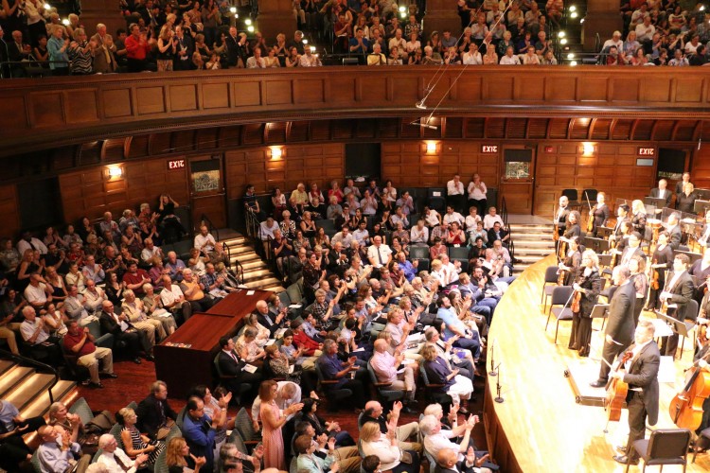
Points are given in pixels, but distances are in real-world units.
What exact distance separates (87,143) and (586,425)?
936 centimetres

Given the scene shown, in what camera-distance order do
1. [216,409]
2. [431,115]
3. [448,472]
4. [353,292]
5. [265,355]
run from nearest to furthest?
[448,472] < [216,409] < [265,355] < [353,292] < [431,115]

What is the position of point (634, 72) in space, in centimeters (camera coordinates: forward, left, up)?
(1512, -608, 357)

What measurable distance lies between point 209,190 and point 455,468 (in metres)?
10.1

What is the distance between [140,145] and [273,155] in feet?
10.5

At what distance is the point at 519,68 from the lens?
601 inches

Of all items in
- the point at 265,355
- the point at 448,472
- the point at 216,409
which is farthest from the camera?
the point at 265,355

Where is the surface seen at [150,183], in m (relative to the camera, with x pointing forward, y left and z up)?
(14.14, 4.15, 1.07)

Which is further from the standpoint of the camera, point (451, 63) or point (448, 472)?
point (451, 63)

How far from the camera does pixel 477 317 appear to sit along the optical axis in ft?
35.7

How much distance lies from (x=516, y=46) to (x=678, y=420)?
10.9 meters

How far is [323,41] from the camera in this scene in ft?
53.2

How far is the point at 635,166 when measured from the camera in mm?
16688

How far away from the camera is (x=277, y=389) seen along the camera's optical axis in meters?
7.57

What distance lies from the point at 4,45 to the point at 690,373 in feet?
35.1

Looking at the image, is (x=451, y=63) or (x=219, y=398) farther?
(x=451, y=63)

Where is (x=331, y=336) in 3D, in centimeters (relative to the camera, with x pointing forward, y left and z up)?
(922, 31, -132)

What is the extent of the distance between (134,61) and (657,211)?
403 inches

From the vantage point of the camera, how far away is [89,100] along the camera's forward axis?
1171 cm

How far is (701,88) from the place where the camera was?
1495cm

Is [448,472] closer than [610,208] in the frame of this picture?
Yes

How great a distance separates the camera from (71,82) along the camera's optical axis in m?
11.3

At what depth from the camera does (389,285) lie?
11.6m
